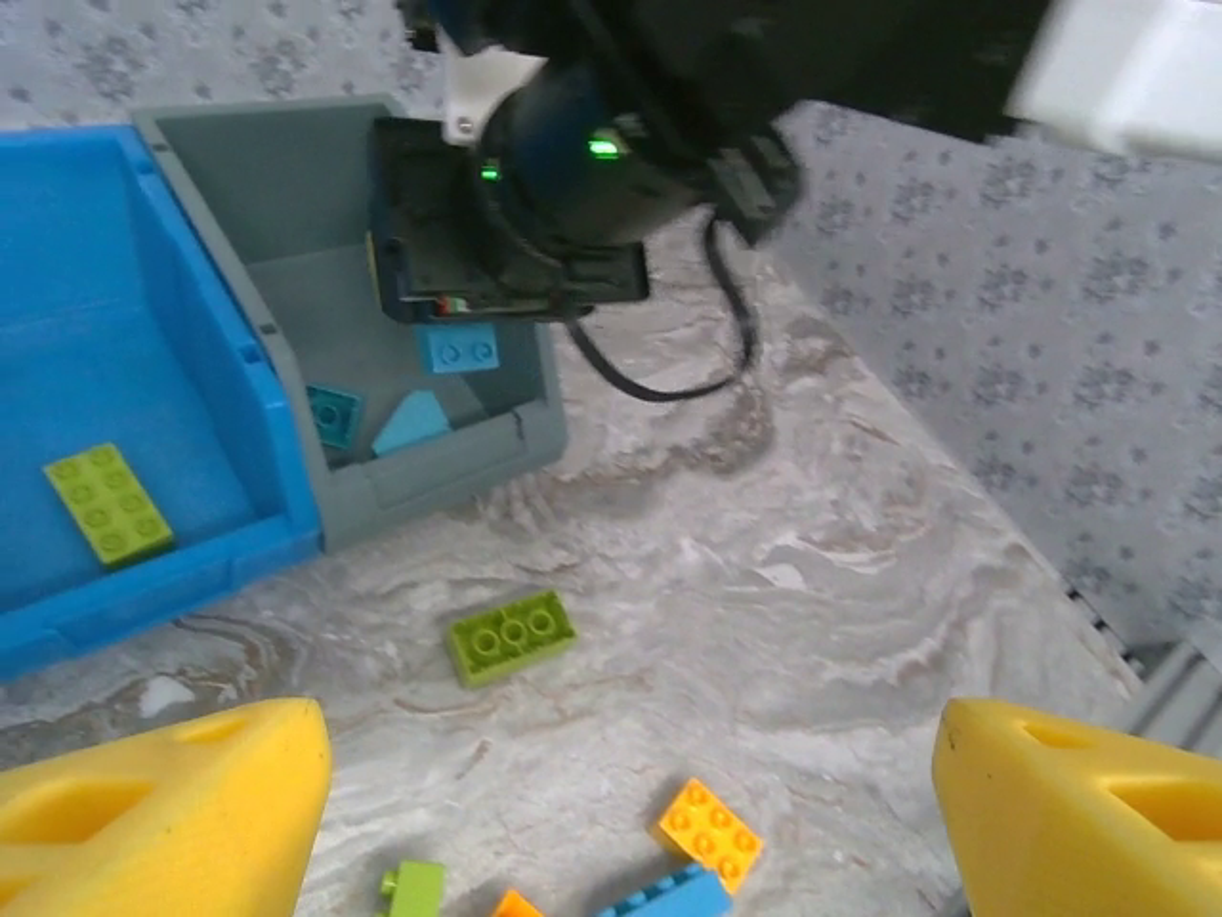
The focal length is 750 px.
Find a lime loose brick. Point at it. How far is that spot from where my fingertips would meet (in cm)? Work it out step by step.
Where the fingertips would meet: at (630, 741), depth ~ 9.3 cm
Lime loose brick: at (508, 637), depth ~ 40.9 cm
Ahead = object depth - fingertip depth = 40.9 - 9.3 = 31.6 cm
Right of the fingertips ~ -6.2 cm
Down from the fingertips ~ 6.2 cm
Total distance = sqrt(ahead**2 + right**2 + down**2) = sqrt(31.6**2 + (-6.2)**2 + 6.2**2) = 32.8 cm
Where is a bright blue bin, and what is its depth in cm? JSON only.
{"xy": [189, 363], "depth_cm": 42.2}
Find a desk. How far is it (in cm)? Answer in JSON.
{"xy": [821, 574], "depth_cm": 51.8}
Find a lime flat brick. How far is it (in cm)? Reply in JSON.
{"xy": [109, 499], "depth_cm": 36.7}
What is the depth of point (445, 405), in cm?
49.2
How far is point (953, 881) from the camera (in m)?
0.420
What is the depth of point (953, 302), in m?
0.680
